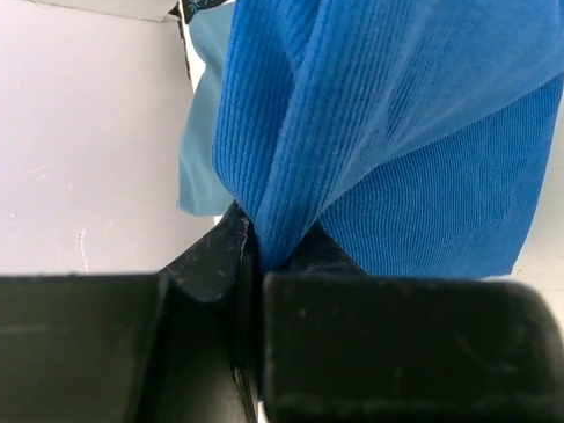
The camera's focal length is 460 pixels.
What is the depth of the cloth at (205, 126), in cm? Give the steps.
Actual size ~ 16.3 cm
Edges: (205, 215), (206, 11)
Apparent size = sqrt((206 - 205)**2 + (215 - 11)**2) = 204 px
Depth = focal length * actual size / apparent size = 460 * 16.3 / 204 = 36.8 cm
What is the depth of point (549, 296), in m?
0.263
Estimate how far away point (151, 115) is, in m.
0.492
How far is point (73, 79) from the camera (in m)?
0.436
